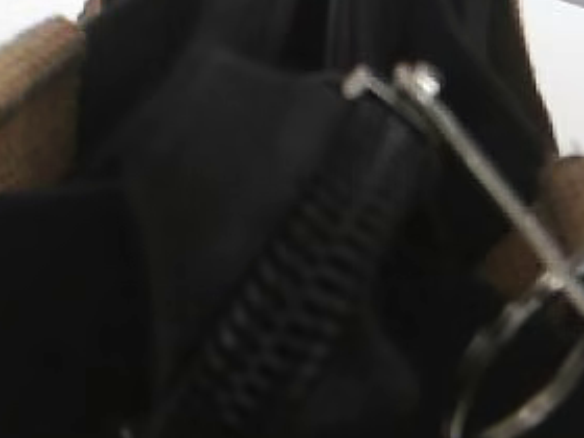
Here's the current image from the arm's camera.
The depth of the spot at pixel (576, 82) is 72.4 centimeters.
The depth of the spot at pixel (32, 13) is 61.7 centimeters.
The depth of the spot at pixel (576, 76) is 73.0 centimeters.
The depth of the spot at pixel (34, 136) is 16.7 centimeters.
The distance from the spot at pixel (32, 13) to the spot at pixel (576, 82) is 36.5 centimeters.
